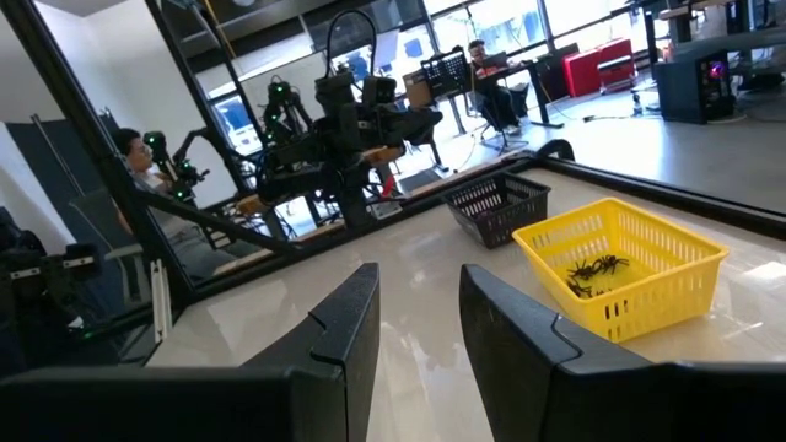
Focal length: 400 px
**Question:** Is the yellow basket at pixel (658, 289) beyond where the jaws end up after a 0.4 m advance along their pointing direction? Answer yes or no.
**Answer:** No

**Question:** Should the end effector go left or right so it's aligned with the yellow basket?
**Answer:** That's right.

